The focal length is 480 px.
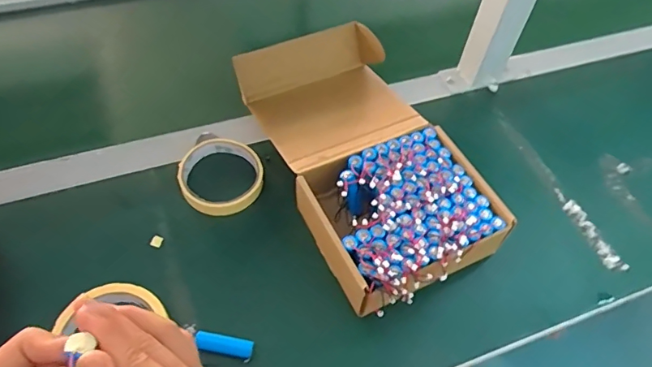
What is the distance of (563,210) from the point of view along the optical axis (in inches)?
20.52

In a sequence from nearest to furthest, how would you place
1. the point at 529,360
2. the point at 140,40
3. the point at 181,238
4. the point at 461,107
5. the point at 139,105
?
the point at 181,238
the point at 461,107
the point at 140,40
the point at 139,105
the point at 529,360

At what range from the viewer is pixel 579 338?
50.54 inches

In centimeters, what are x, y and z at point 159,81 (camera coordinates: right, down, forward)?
(-31.6, -19.3, 91.1)

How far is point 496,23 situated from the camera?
21.73 inches

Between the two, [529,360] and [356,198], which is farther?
[529,360]

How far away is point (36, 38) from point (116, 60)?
0.138 m

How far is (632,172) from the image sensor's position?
56.0 cm

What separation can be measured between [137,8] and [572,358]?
1327mm

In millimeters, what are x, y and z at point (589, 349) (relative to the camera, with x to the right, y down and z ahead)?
(719, 452, 1310)

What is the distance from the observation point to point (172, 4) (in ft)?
2.637

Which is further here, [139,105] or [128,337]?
[139,105]

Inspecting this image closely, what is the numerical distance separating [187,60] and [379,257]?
0.669 m

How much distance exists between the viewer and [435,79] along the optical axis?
0.633m

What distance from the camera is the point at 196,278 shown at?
464mm

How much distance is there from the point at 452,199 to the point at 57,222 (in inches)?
15.22

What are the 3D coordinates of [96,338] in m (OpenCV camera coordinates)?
(-0.117, 0.079, 0.245)

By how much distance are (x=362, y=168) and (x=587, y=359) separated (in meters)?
1.205

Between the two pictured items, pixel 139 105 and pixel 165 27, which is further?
pixel 139 105

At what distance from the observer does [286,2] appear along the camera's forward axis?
0.951 meters

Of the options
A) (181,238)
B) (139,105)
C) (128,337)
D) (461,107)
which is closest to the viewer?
(128,337)

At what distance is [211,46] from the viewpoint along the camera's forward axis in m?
0.927

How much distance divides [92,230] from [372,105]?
1.048 feet
